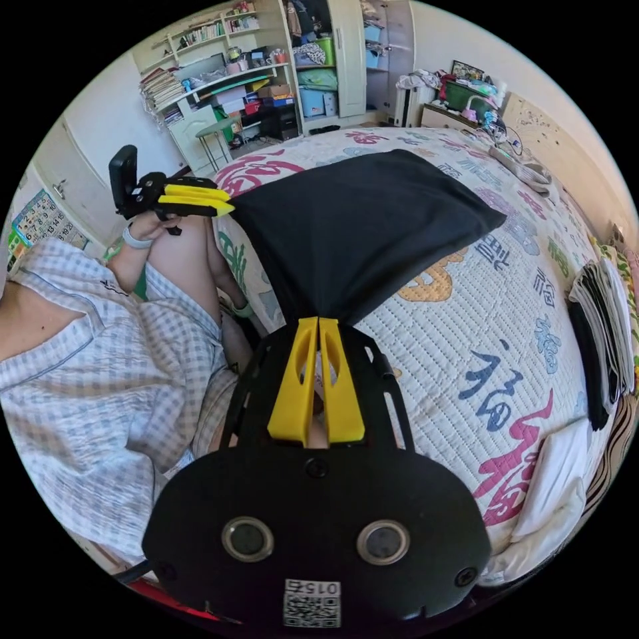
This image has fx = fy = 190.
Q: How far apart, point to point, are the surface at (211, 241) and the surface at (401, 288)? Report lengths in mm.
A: 413
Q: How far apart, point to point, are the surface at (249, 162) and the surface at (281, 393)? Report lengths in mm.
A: 467
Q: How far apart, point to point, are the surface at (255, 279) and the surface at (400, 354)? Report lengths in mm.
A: 244
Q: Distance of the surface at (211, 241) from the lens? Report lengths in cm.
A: 36.7
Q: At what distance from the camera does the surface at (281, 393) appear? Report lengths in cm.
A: 7.1
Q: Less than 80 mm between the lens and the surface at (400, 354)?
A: No
